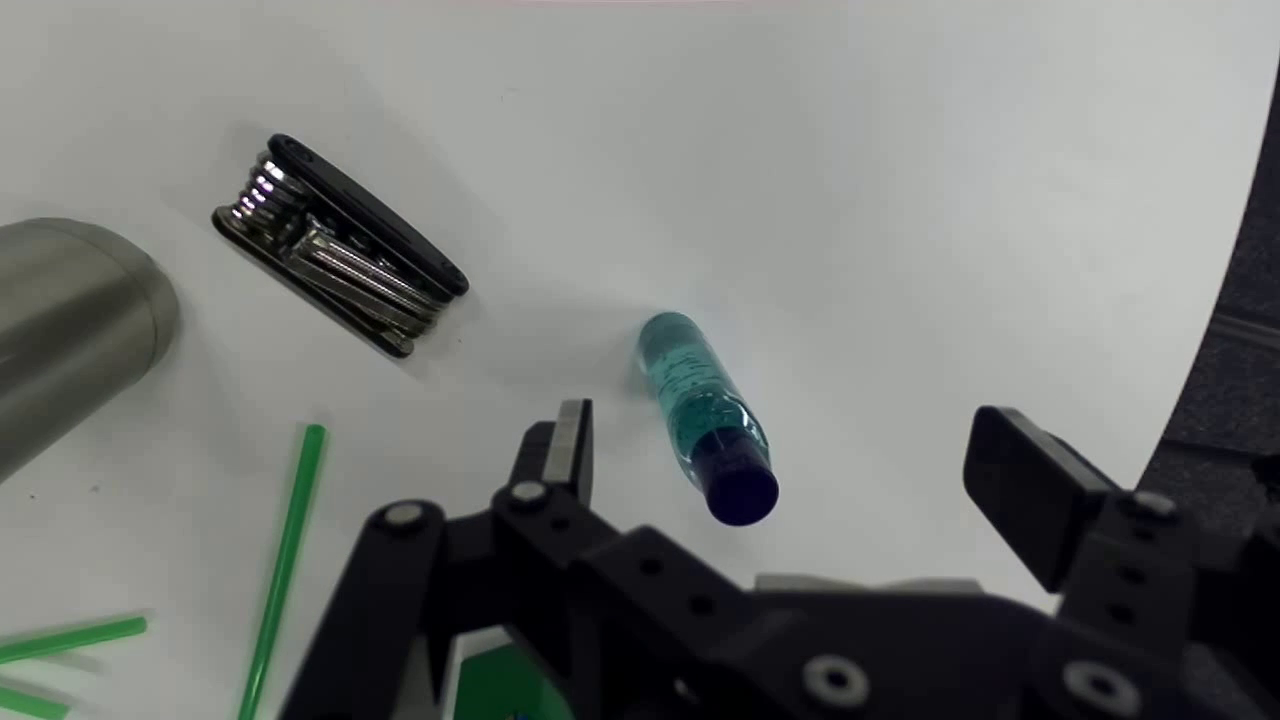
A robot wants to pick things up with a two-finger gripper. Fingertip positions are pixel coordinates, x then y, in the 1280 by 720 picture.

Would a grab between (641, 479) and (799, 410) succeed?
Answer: Yes

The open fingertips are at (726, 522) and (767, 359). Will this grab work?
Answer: Yes

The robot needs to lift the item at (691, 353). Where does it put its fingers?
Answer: [[645, 465], [786, 404]]

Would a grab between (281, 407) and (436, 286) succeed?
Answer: No

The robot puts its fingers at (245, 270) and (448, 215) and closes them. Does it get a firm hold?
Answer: Yes

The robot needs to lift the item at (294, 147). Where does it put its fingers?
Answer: [[305, 303], [401, 190]]

